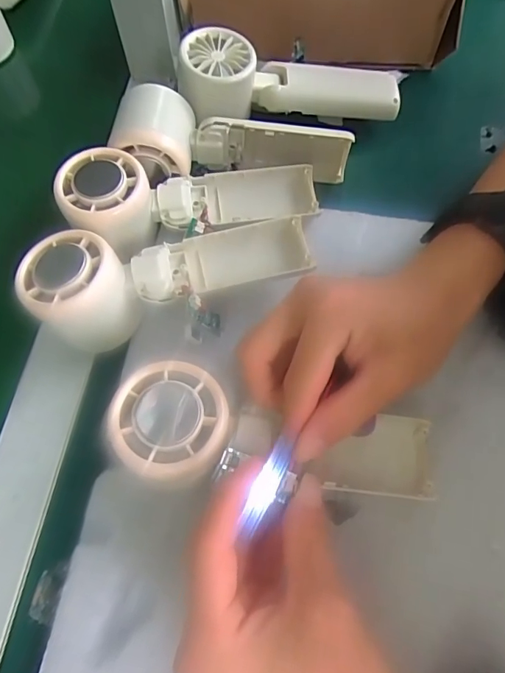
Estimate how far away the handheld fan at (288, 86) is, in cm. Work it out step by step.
Edge pixels: (177, 81), (397, 78)
Real size: about 16.4 cm
Size in pixels = sqrt((397 - 177)^2 + (81 - 78)^2) = 220 px
Focal length: about 460 px
Depth = focal length * real size / size in pixels = 460 * 16.4 / 220 = 34.3 cm
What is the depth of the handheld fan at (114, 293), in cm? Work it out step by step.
Edge pixels: (14, 282), (313, 266)
Real size: about 18.1 cm
Size in pixels = sqrt((313 - 14)^2 + (282 - 266)^2) = 299 px
Depth = focal length * real size / size in pixels = 460 * 18.1 / 299 = 27.8 cm
